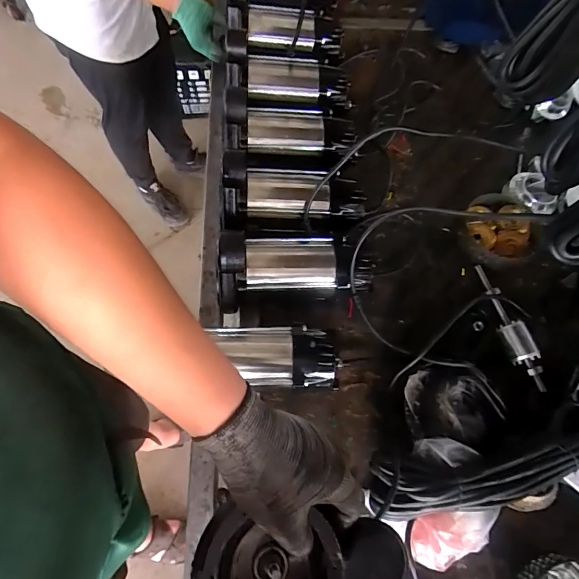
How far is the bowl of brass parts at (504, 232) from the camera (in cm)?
70.2
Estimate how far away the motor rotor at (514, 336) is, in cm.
62.5
